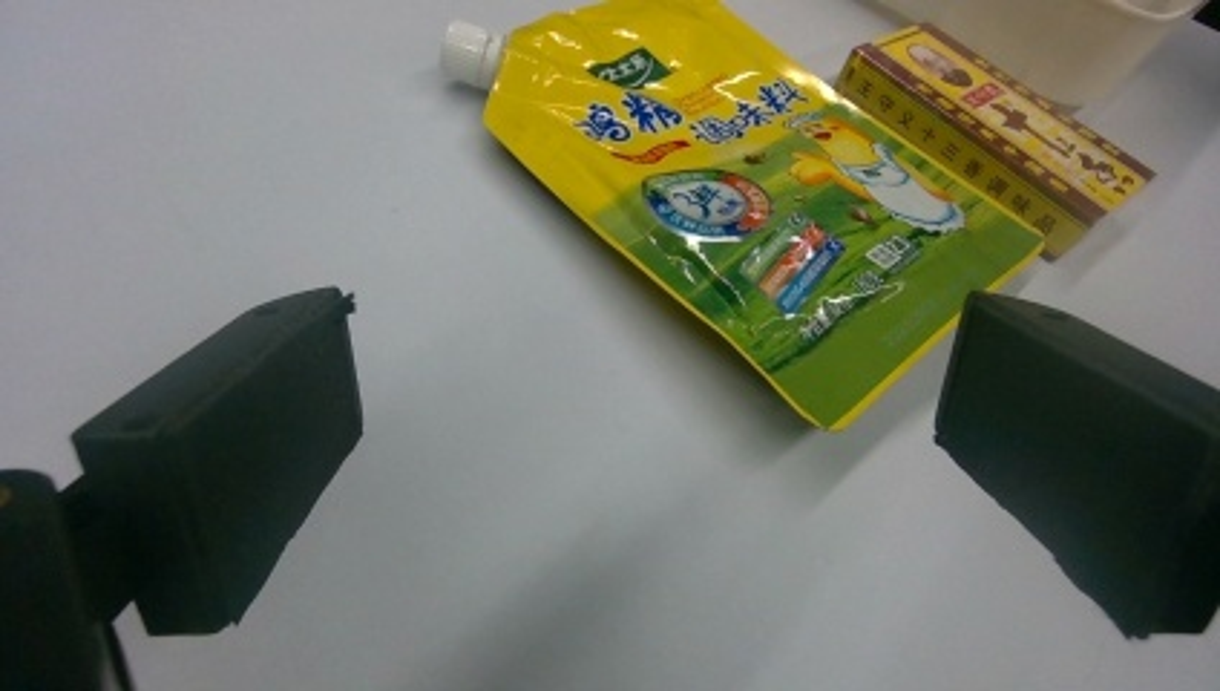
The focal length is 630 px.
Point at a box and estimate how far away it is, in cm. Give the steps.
Pixel: (994, 131)
Opposite edges: (852, 50), (1101, 216)
Size in pixels = √((1101 − 852)² + (216 − 50)²) = 299 px
True size ≈ 11.9 cm
Distance from the camera = focal length × true size / size in pixels = 630 × 11.9 / 299 = 25.1 cm
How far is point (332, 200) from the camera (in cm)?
20.0
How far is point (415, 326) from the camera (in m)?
0.18
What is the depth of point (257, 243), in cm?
18.6
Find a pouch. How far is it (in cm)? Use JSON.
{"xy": [749, 202], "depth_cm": 20.2}
